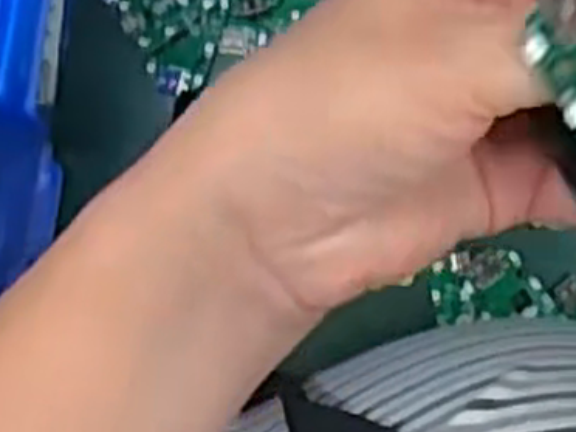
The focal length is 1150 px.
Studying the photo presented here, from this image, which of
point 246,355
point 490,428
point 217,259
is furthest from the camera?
point 490,428

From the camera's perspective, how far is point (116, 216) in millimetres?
236

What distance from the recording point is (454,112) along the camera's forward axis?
0.702 feet

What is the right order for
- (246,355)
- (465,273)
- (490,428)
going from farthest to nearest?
(465,273)
(490,428)
(246,355)

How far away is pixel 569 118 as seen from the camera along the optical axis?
20.9 centimetres

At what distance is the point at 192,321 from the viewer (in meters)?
0.24

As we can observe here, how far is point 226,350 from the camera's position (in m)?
0.25

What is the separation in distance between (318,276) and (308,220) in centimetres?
1.7

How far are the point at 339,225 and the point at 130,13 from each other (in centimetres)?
34.7

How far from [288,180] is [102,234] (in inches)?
1.67

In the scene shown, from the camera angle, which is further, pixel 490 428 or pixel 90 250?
pixel 490 428

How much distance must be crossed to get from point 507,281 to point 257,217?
1.040 ft

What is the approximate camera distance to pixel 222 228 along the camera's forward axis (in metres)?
0.23

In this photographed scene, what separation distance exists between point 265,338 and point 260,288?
20 millimetres

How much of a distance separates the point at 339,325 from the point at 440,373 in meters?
0.15

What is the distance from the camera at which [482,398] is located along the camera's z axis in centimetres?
35.8

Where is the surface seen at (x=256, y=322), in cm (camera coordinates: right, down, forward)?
(-0.7, 2.3, 24.7)

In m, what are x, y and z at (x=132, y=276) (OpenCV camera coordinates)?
(-0.031, 0.012, 0.235)

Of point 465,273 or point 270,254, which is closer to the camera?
point 270,254

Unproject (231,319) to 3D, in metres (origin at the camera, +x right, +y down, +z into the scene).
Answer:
(-0.012, 0.021, 0.243)

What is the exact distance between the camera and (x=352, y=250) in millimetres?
235

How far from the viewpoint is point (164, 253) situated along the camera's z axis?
0.23 meters
